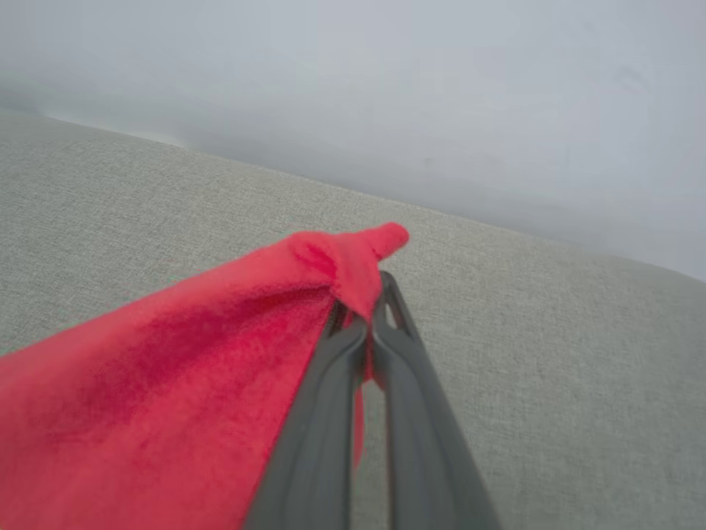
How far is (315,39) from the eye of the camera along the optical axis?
36.0 cm

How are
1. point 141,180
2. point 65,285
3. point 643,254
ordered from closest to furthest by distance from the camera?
1. point 65,285
2. point 141,180
3. point 643,254

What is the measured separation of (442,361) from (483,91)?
0.29 metres

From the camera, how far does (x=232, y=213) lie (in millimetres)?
276

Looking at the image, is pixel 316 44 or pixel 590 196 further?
pixel 590 196

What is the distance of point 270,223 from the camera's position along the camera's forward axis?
272 mm

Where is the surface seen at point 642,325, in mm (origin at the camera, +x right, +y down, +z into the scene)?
(214, 45, 254)

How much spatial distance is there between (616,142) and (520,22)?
0.17m

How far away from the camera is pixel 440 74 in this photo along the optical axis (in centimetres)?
35.8

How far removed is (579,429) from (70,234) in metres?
0.35

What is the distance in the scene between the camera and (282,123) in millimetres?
462

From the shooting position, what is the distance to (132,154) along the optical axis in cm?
30.5

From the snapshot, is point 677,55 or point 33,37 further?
point 33,37

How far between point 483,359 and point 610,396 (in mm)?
85

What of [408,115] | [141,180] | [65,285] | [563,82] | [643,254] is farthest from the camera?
[643,254]

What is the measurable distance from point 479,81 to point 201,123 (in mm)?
368

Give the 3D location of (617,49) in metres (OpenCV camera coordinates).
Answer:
(0.233, -0.190, 0.298)

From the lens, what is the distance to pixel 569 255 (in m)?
0.29

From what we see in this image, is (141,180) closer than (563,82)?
Yes

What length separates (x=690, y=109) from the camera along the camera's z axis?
0.32m

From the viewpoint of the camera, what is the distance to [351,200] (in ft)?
0.98

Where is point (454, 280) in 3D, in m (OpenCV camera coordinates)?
(0.073, 0.011, 0.257)

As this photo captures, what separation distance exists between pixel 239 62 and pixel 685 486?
52.8 cm
